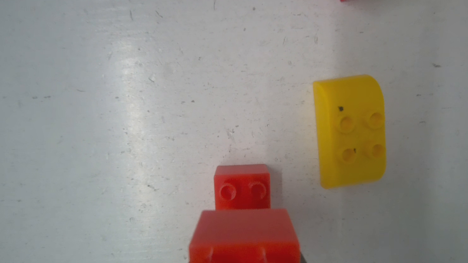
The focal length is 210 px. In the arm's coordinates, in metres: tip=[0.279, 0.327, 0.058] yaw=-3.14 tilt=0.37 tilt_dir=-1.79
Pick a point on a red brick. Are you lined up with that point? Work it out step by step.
Red brick: pixel (244, 237)
Going straight down, the gripper lands at: (229, 207)
Offset right in the picture ≈ -0.003 m
Offset up in the picture ≈ 0.025 m, ignoring height (the point only appears below the landing spot because of the viewpoint)
Picture right, in the arm's axes = (cos(yaw), sin(yaw)) = (cos(-3.14), sin(-3.14)) = (-1.000, -0.002)
Picture up, in the arm's axes = (-sin(yaw), cos(yaw)) = (0.002, -1.000)
Move = offset right × picture right + offset up × picture up = -0.003 × (-1.000, -0.002) + 0.025 × (0.002, -1.000) = (0.003, -0.025) m
Target = tip + move = (0.279, 0.327) + (0.003, -0.025) = (0.282, 0.302) m
Distance to move = √(0.003² + (-0.025)²) = 0.025 m
Lined up (within 0.02 m)? 0.025 ≥ 0.02, so no
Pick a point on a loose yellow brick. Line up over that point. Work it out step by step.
Loose yellow brick: pixel (350, 132)
Going straight down, the gripper lands at: (229, 207)
Offset right in the picture ≈ 0.062 m
Offset up in the picture ≈ 0.049 m
Picture right, in the arm's axes = (cos(yaw), sin(yaw)) = (cos(-3.14), sin(-3.14)) = (-1.000, -0.002)
Picture up, in the arm's axes = (-sin(yaw), cos(yaw)) = (0.002, -1.000)
Move = offset right × picture right + offset up × picture up = 0.062 × (-1.000, -0.002) + 0.049 × (0.002, -1.000) = (-0.062, -0.049) m
Target = tip + move = (0.279, 0.327) + (-0.062, -0.049) = (0.217, 0.278) m
Distance to move = √((-0.062)² + (-0.049)²) = 0.079 m
Lined up before moving (within 0.02 m)? 0.079 ≥ 0.02, so no
